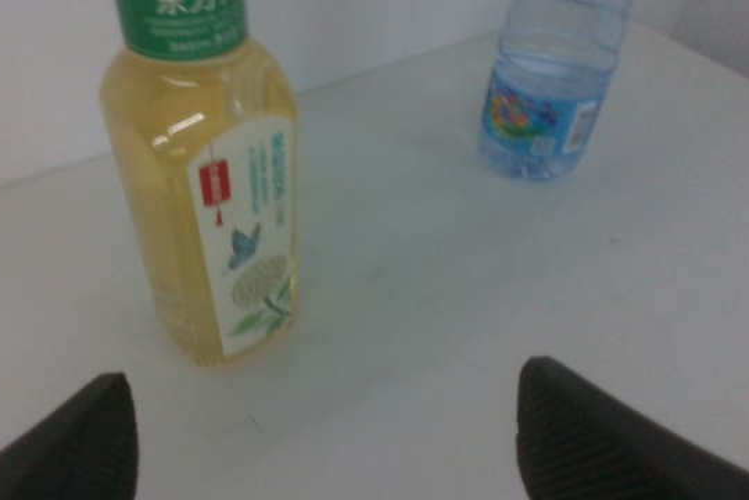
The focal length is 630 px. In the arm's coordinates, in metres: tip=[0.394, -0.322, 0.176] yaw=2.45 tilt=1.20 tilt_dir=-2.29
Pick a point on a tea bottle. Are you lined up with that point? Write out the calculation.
Tea bottle: pixel (207, 209)
Going straight down, the gripper lands: below the image
Offset right in the image ≈ -0.039 m
Offset up in the image ≈ 0.116 m
Image right, in the arm's axes = (cos(yaw), sin(yaw)) = (cos(2.45), sin(2.45)) = (-0.770, 0.638)
Image up, in the arm's axes = (-sin(yaw), cos(yaw)) = (-0.638, -0.770)
Move = offset right × image right + offset up × image up = -0.039 × (-0.770, 0.638) + 0.116 × (-0.638, -0.770) = (-0.044, -0.114) m
Goal = tip + move = (0.394, -0.322) + (-0.044, -0.114) = (0.350, -0.436) m
Length of the move = √((-0.044)² + (-0.114)²) = 0.122 m
Lined up (within 0.02 m)? 0.122 ≥ 0.02, so no
